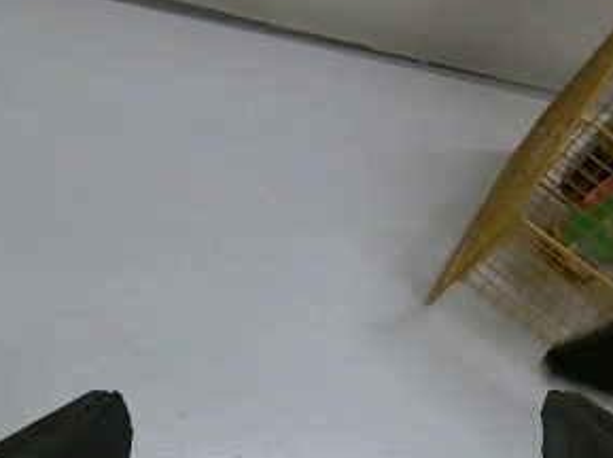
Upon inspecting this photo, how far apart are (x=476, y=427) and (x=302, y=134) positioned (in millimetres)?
254

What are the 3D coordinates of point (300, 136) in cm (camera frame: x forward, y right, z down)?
(64.0, -0.4, -6.8)

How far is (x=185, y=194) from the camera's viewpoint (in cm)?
56.6

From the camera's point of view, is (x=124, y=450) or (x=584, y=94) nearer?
(x=124, y=450)

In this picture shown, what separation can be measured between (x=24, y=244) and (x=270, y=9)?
31.5 cm

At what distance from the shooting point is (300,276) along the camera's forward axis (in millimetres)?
562

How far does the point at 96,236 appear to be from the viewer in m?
0.521

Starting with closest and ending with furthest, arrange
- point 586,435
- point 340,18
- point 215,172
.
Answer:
point 586,435 < point 215,172 < point 340,18

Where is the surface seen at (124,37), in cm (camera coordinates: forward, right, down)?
(63.1, -13.2, -13.8)

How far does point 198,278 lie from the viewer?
531 mm

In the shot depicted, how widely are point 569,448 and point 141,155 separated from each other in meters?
0.480

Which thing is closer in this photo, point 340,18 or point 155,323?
point 155,323

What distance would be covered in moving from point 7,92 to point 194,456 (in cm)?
27.0

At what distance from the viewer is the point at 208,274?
53.6cm

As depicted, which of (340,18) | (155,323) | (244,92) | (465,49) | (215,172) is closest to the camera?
(155,323)

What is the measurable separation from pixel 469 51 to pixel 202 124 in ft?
0.981

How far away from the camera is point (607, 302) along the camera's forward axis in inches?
25.46

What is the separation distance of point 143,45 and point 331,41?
0.170 m

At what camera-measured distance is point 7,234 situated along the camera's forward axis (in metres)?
0.500

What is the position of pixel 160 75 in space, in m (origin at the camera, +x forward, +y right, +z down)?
(0.622, -0.105, -0.109)

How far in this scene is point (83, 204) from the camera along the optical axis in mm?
532

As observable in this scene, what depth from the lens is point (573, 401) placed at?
12.9cm

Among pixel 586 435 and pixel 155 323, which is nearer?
pixel 586 435
